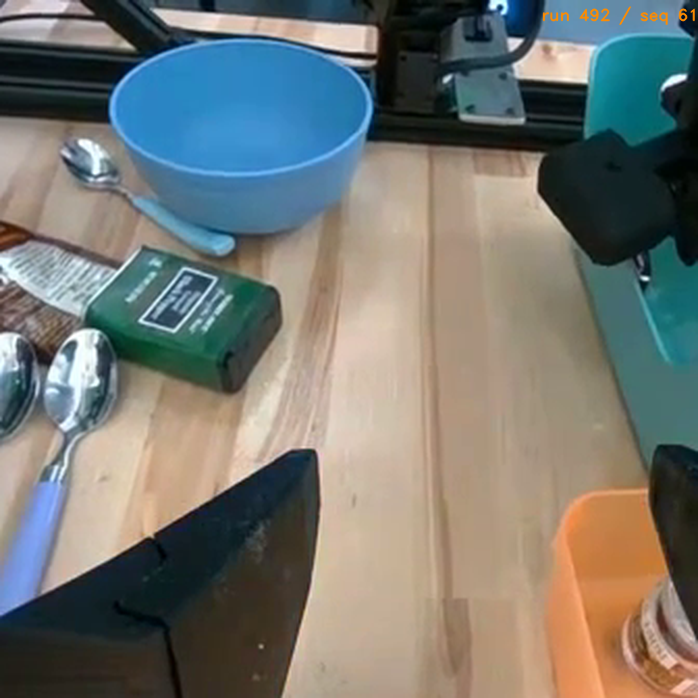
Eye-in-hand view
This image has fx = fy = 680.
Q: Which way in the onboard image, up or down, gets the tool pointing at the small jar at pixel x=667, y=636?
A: down
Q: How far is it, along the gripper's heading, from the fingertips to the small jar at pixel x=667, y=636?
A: 105 mm
